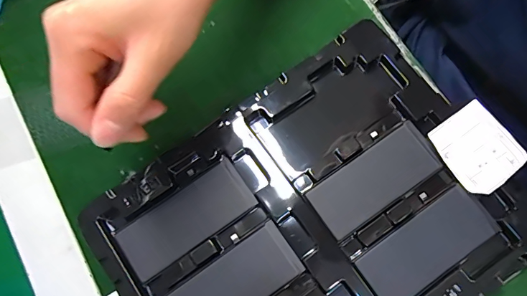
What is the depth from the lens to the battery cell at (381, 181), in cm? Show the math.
Edges: (321, 218), (426, 144)
Real size across the view ≈ 9.6 cm
Size in the image = √((426 - 321)² + (218 - 144)²) = 128 px
Focal length ≈ 400 px
Distance from the camera = focal length · real size / size in the image = 400 · 9.6 / 128 = 30.0 cm
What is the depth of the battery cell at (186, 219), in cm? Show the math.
Edges: (127, 259), (242, 179)
Real size across the view ≈ 10.3 cm
Size in the image = √((242 - 127)² + (259 - 179)²) = 140 px
Distance from the camera = focal length · real size / size in the image = 400 · 10.3 / 140 = 29.4 cm
